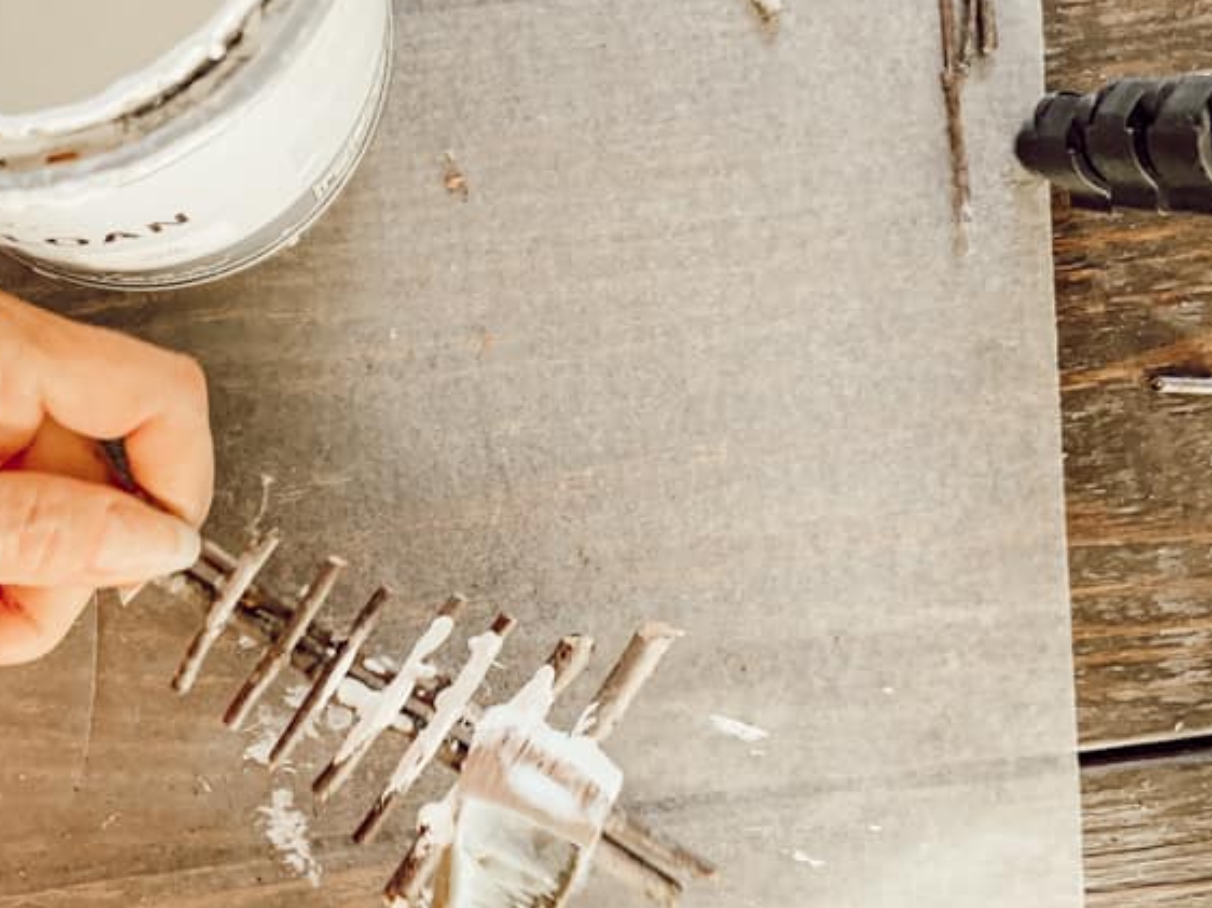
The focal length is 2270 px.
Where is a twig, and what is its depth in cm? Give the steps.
Location: (283, 643)
Edge pixels: (229, 727), (339, 559)
Apparent size = sqrt((339 - 229)**2 + (727 - 559)**2) = 201 px
True size ~ 4.1 cm
Depth = focal length * true size / apparent size = 2270 * 4.1 / 201 = 46.3 cm
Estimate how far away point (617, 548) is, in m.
0.478
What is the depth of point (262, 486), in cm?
47.9
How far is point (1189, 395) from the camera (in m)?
0.473
